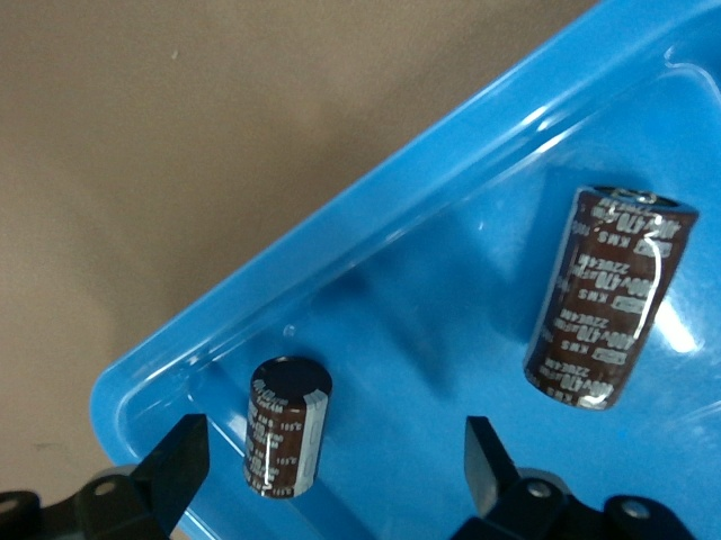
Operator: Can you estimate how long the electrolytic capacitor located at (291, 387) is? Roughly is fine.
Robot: 0.05 m
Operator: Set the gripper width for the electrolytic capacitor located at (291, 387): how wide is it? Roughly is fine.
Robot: 0.03 m
